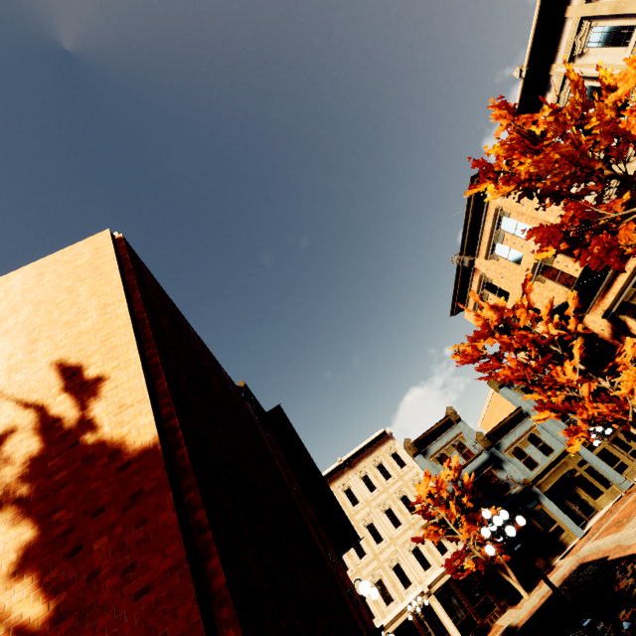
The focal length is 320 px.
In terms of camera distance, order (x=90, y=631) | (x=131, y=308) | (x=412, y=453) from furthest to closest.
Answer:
(x=412, y=453) → (x=131, y=308) → (x=90, y=631)

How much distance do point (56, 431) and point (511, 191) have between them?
12499 millimetres

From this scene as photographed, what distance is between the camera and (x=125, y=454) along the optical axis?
335 centimetres

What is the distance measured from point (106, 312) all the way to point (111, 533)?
11.3 ft

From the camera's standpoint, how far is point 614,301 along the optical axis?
1543cm

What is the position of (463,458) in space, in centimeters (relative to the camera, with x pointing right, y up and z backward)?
(1133, -1094, -2475)

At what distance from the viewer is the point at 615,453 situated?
24.0m

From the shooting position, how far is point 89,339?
4777mm

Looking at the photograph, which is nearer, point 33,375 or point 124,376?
point 124,376

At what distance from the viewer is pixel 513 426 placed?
88.3 ft

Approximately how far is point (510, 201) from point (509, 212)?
843mm

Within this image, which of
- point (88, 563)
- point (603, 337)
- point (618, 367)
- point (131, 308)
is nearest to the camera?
point (88, 563)

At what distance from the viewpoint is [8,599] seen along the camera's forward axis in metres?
2.66

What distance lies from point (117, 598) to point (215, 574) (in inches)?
29.0

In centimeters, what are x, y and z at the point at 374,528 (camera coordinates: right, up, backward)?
(432, -1618, -2448)

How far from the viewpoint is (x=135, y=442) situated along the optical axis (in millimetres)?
3422

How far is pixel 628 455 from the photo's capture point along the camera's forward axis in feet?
56.3

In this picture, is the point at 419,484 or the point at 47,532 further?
the point at 419,484

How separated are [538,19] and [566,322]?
1419 cm

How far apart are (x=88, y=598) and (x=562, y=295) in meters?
22.1

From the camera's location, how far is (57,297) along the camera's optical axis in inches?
228

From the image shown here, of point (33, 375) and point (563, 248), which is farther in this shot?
point (563, 248)

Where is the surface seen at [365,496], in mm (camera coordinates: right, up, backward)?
(3841, -14514, -25875)
